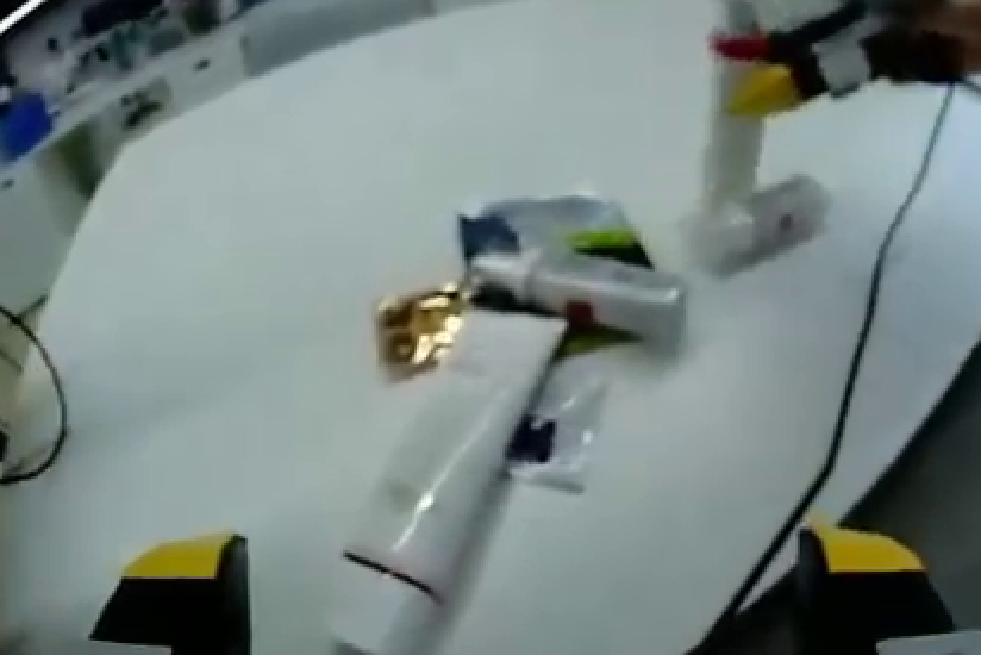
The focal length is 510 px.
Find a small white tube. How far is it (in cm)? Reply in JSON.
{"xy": [401, 560], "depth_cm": 17.5}
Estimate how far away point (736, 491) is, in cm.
20.3
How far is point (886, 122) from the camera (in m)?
0.446
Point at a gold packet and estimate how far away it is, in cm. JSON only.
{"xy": [417, 322], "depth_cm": 30.2}
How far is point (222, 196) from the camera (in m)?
0.493
